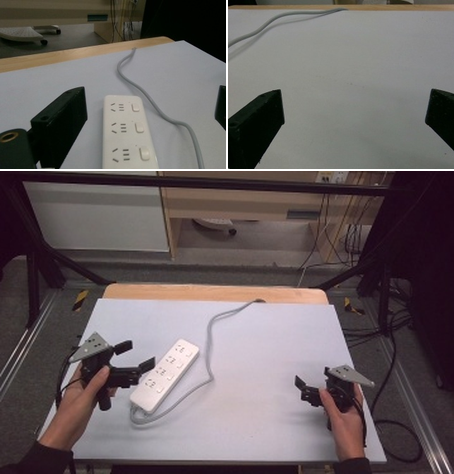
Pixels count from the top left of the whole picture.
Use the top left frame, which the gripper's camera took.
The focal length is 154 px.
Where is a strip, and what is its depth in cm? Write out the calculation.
Location: (127, 137)
Opposite edges: (103, 132), (149, 132)
Size in the image = 149 - 103 = 46 px
Actual size ≈ 6.9 cm
Distance from the camera = focal length * actual size / size in the image = 154 * 6.9 / 46 = 23.1 cm
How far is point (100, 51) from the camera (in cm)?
49.4
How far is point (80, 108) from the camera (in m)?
0.091
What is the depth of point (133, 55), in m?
0.484
